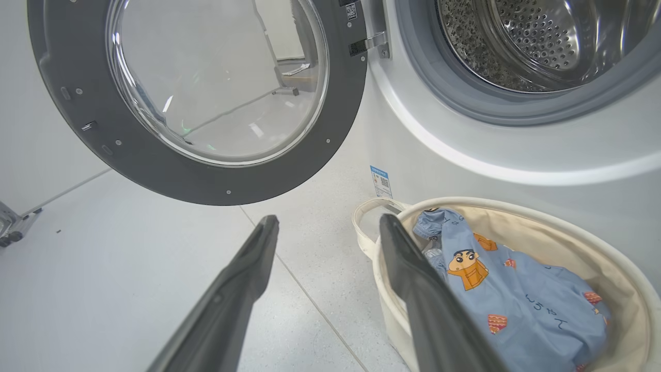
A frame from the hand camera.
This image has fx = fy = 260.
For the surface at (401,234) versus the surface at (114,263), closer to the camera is the surface at (401,234).
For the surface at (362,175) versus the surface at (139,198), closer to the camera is the surface at (362,175).
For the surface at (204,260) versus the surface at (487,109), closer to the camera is the surface at (487,109).
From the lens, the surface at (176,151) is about 413 millimeters away.
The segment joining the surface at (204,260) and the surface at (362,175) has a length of 639 millimeters.
